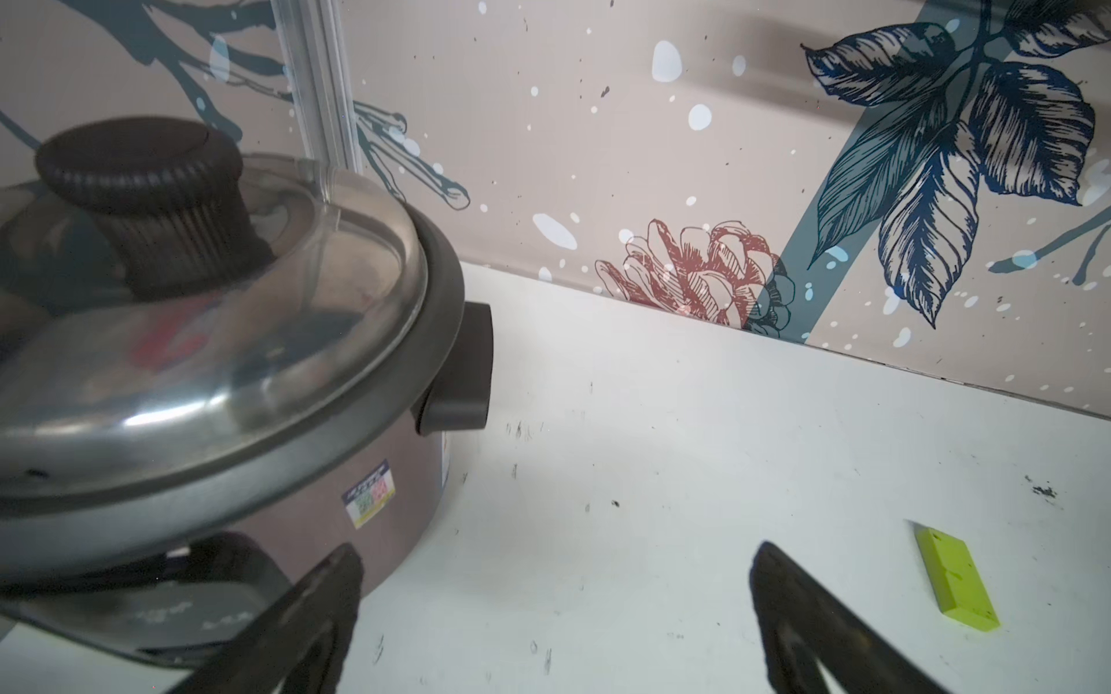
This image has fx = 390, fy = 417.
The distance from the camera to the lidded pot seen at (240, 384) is 11.2 cm.
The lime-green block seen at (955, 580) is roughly 4.0 cm across.
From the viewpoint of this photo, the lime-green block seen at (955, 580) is 29.8 cm away.
